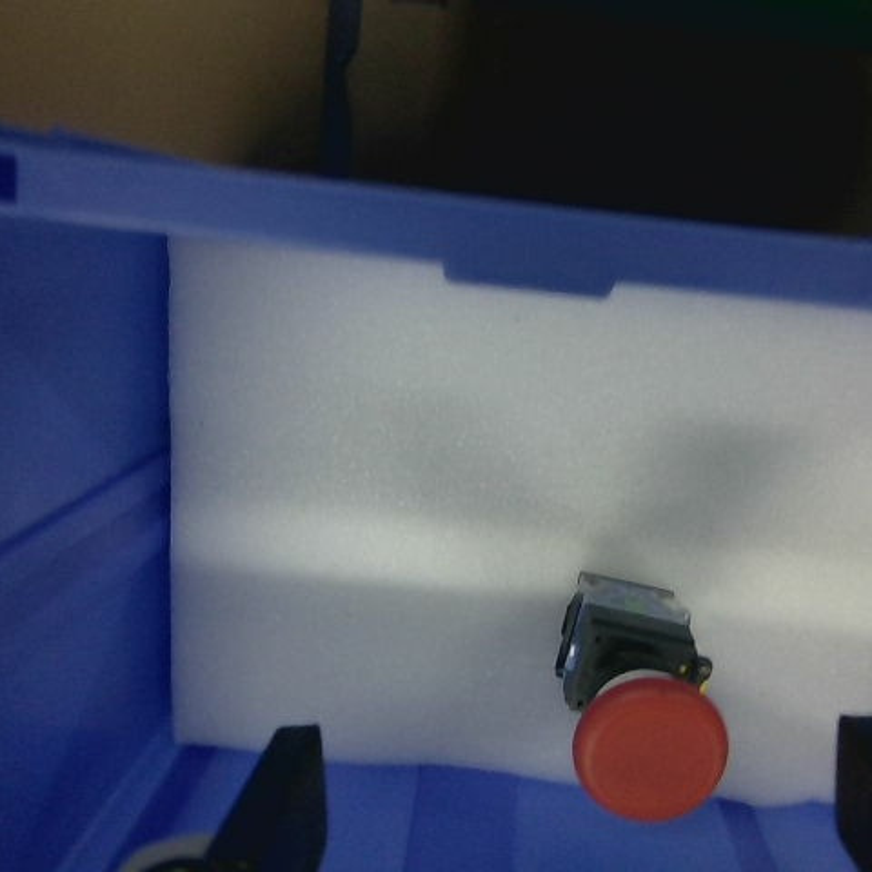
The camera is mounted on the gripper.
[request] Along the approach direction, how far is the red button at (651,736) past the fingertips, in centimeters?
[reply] 6.4 cm
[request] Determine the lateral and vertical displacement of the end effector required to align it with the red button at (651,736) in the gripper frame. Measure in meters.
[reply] Right by 0.025 m and down by 0.030 m
